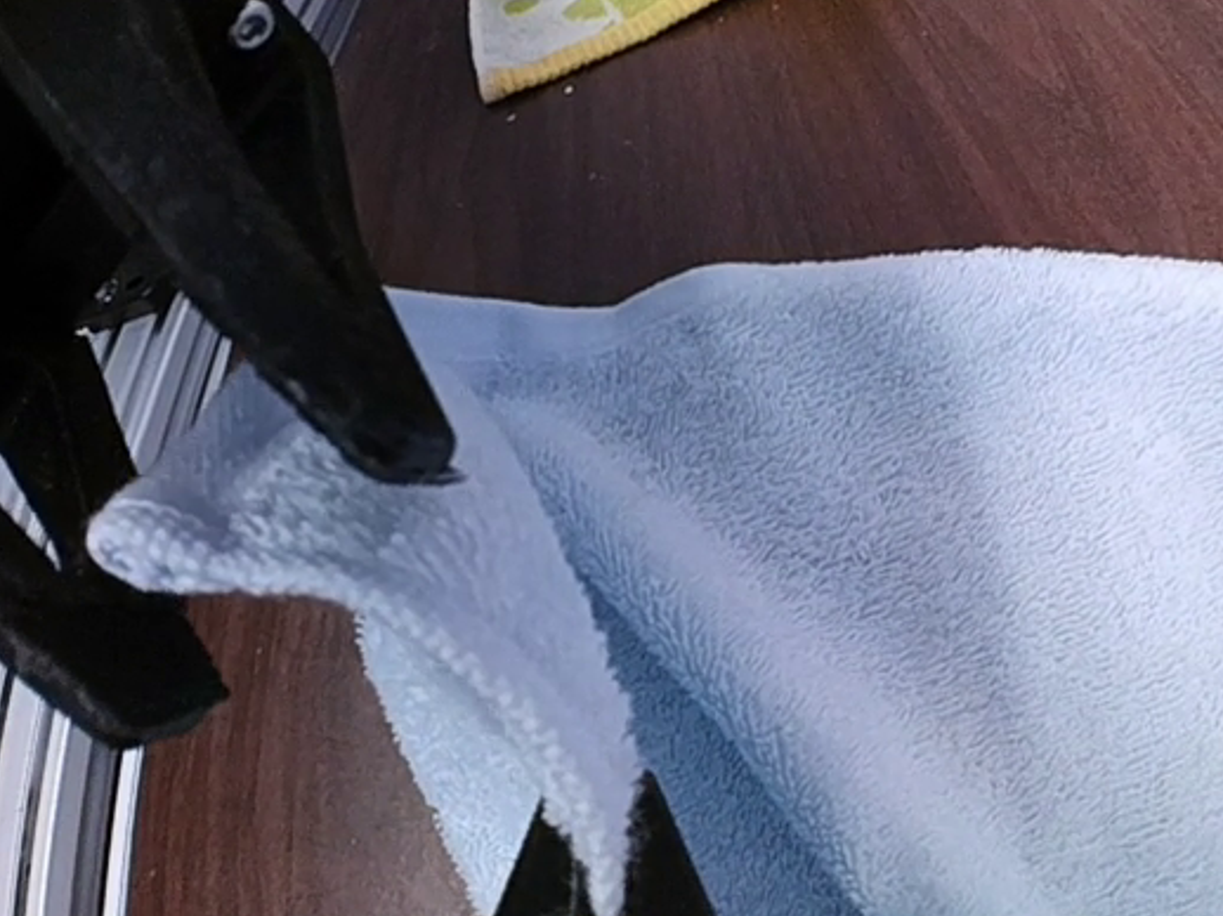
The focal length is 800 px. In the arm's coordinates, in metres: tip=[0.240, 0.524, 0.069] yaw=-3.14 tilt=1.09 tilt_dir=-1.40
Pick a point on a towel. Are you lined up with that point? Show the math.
Towel: pixel (945, 544)
Going straight down, the gripper lands at: (605, 803)
Offset right in the image ≈ 0.054 m
Offset up in the image ≈ 0.047 m
Image right, in the arm's axes = (cos(yaw), sin(yaw)) = (cos(-3.14), sin(-3.14)) = (-1.000, -0.002)
Image up, in the arm's axes = (-sin(yaw), cos(yaw)) = (0.002, -1.000)
Move = offset right × image right + offset up × image up = 0.054 × (-1.000, -0.002) + 0.047 × (0.002, -1.000) = (-0.054, -0.047) m
Target = tip + move = (0.240, 0.524) + (-0.054, -0.047) = (0.186, 0.477) m
Length of the move = √((-0.054)² + (-0.047)²) = 0.072 m
Lined up (within 0.02 m)? 0.072 ≥ 0.02, so no
